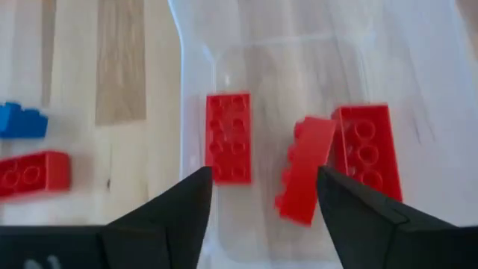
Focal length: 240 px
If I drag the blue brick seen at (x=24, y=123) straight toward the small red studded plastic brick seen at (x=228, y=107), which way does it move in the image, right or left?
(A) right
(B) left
A

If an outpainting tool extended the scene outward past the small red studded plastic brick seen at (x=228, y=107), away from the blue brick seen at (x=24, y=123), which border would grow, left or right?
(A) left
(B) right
B

